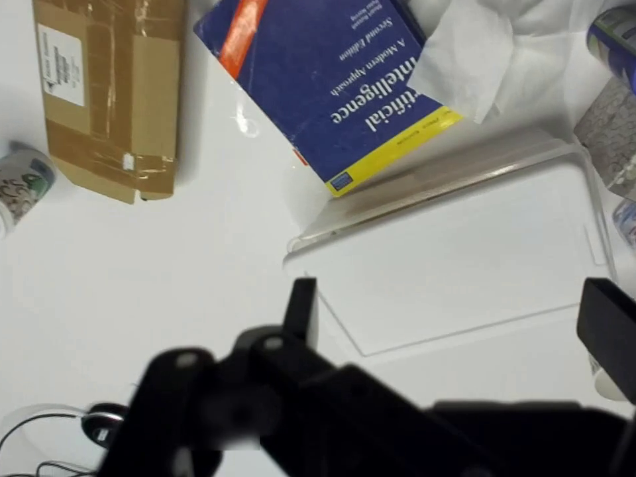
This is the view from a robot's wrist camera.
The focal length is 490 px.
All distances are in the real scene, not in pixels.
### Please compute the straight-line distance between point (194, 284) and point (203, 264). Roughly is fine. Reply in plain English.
The actual distance between point (194, 284) and point (203, 264) is close to 0.05 m.

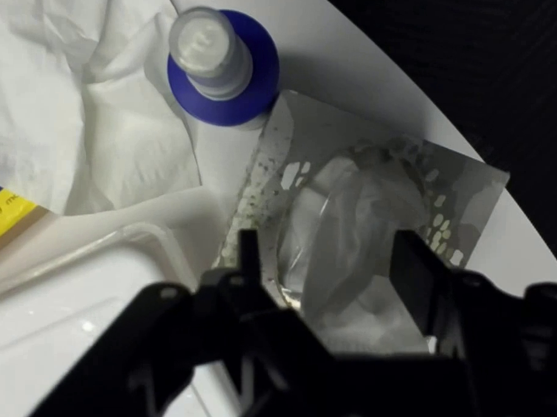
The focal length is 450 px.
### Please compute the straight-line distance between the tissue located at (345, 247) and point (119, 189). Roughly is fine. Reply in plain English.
The actual distance between the tissue located at (345, 247) and point (119, 189) is close to 0.21 m.

